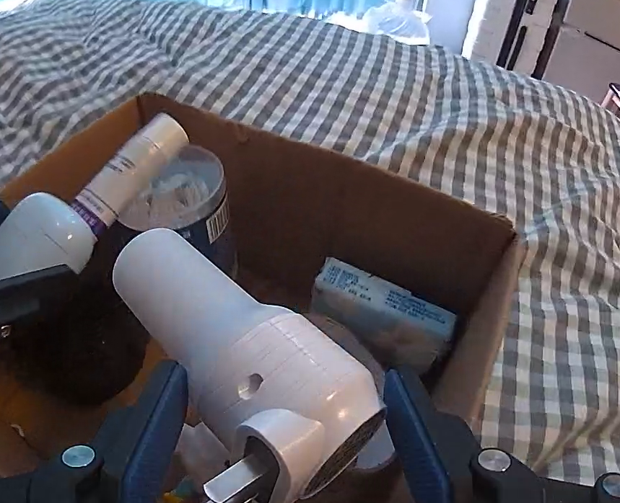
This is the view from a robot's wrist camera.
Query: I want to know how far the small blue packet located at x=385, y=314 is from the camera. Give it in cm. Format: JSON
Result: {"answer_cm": 21.3}
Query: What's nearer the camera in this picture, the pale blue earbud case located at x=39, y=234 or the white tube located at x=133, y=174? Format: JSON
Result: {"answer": "pale blue earbud case"}
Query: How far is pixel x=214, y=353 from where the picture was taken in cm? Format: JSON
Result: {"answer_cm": 11.0}
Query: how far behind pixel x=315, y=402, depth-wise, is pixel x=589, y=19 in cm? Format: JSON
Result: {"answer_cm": 120.7}
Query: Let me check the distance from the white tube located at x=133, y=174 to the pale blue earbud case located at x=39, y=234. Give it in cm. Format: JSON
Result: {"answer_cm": 6.0}
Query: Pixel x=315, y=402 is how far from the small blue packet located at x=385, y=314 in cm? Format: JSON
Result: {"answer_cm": 11.7}
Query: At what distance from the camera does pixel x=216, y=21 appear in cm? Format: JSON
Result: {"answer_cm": 51.0}
